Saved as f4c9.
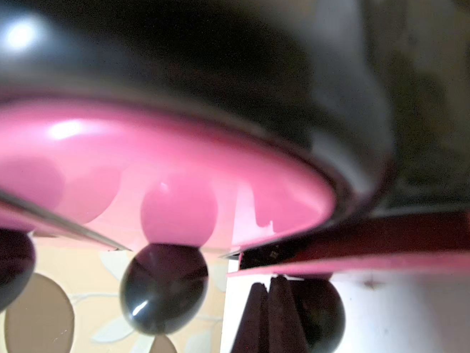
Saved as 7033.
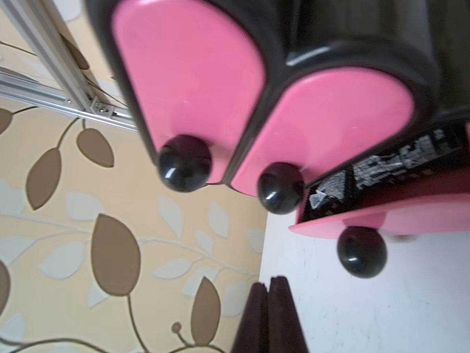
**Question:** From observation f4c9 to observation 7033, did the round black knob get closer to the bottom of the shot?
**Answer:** no

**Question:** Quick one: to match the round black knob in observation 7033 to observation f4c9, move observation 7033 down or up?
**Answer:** down

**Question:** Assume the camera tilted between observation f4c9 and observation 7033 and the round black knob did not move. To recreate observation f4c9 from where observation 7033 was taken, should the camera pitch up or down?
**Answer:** up

